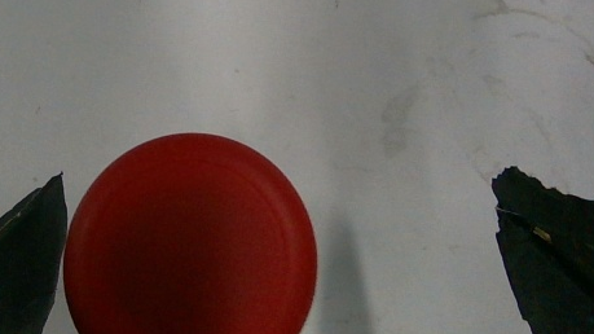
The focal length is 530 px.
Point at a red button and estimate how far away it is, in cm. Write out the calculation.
Location: (190, 255)
Endpoints: (65, 260), (316, 260)
Apparent size = 316 − 65 = 251 px
Physical size ≈ 3.6 cm
Distance = focal length × physical size ÷ apparent size = 530 × 3.6 ÷ 251 = 7.6 cm
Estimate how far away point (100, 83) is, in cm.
15.4
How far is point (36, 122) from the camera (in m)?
0.15
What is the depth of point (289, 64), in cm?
15.6
